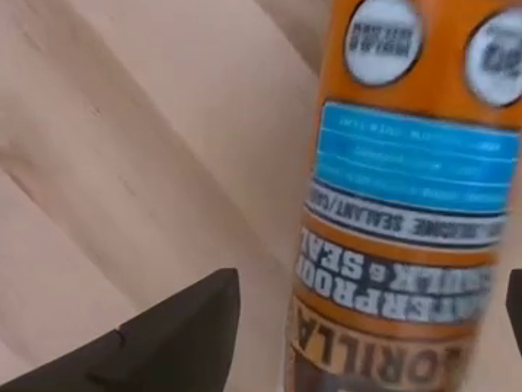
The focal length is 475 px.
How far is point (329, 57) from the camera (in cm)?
9.5
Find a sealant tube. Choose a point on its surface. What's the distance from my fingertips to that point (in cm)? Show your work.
Where the fingertips would meet: at (378, 291), depth: about 10.9 cm
Sealant tube: at (417, 176), depth: about 8.8 cm
Ahead = object depth - fingertip depth = 8.8 - 10.9 = -2.1 cm
Right of the fingertips: about 0.5 cm
Down from the fingertips: about -2.5 cm
Distance = sqrt(ahead^2 + right^2 + down^2) = sqrt((-2.1)^2 + 0.5^2 + (-2.5)^2) = 3.3 cm
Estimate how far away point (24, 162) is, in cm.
14.4
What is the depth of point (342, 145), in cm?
9.2
